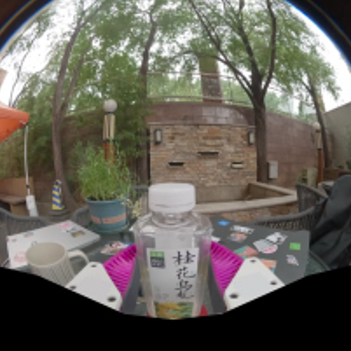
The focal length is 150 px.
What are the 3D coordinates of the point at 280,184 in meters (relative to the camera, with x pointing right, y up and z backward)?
(3.065, -0.226, -3.683)

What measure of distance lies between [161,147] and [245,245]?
310.9 centimetres

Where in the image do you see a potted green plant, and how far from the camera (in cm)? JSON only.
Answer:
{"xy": [103, 187], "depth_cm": 40.6}

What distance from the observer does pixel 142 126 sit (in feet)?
8.76

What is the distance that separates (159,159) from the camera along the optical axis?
3.28m

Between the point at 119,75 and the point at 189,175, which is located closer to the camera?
the point at 119,75

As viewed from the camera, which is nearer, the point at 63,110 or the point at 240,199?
the point at 63,110

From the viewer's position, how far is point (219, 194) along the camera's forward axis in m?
3.43

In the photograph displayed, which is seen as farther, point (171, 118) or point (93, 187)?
point (171, 118)

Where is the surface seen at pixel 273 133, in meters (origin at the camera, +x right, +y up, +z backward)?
(2.758, 1.207, -3.537)

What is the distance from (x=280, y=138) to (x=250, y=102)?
1.37 meters

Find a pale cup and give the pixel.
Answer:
(50, 259)

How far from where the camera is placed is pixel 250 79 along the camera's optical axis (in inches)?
120.54

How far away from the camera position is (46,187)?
9.607ft

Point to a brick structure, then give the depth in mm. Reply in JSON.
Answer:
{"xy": [201, 152], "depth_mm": 3337}

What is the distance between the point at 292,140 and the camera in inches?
141.85

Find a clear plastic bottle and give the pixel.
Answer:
(171,252)

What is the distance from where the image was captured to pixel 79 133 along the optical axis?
2879 millimetres

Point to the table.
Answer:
(22,245)

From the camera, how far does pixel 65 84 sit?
222.8 centimetres

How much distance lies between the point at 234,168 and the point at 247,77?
2502 mm

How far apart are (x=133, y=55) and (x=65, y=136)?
2434 mm
